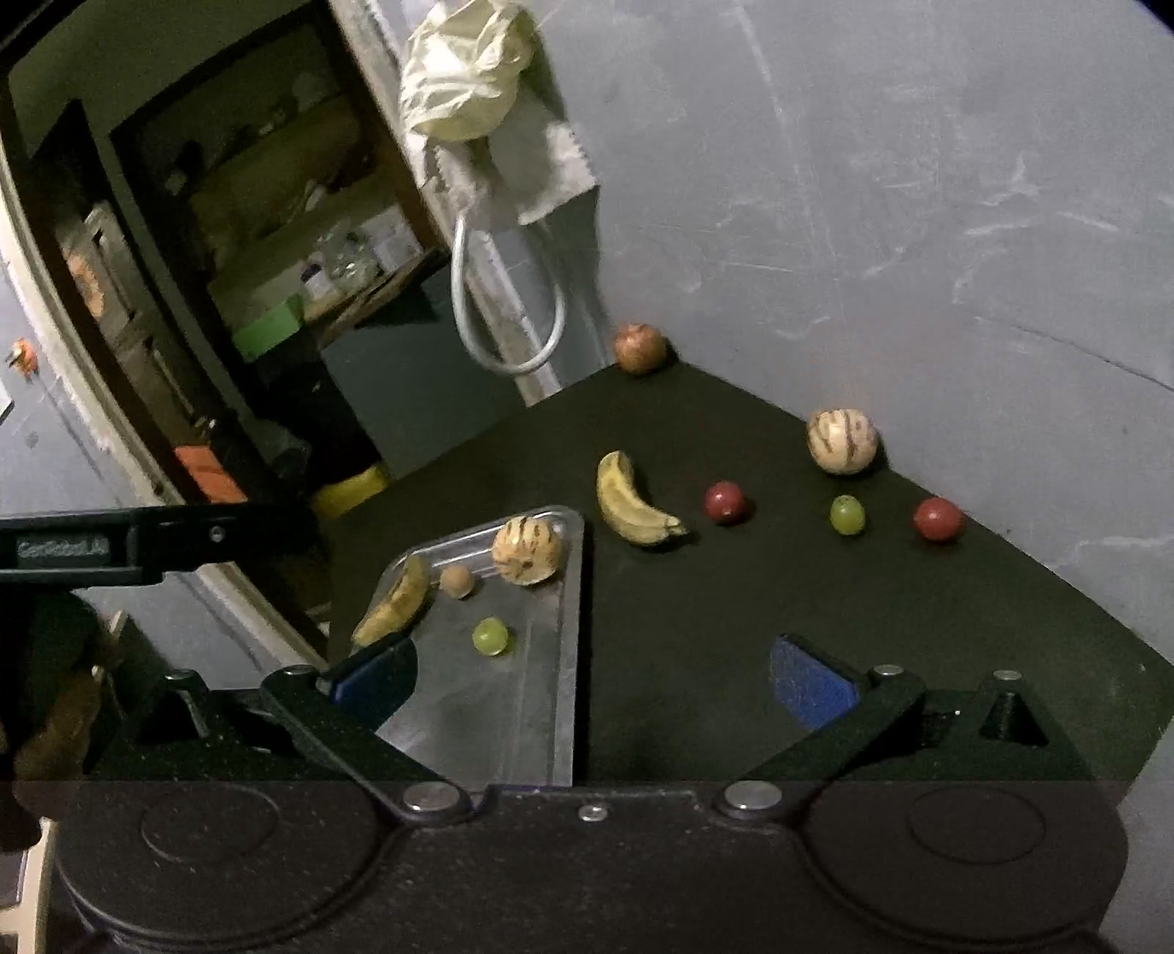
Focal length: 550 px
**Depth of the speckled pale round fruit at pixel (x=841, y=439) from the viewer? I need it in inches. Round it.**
14

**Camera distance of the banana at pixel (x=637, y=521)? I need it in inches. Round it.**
16

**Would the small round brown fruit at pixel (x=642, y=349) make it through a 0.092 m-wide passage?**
Yes.

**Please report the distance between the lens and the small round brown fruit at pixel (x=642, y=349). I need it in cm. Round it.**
62

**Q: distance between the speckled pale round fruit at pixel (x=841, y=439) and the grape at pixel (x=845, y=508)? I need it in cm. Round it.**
6

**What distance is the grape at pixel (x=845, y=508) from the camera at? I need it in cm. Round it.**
34

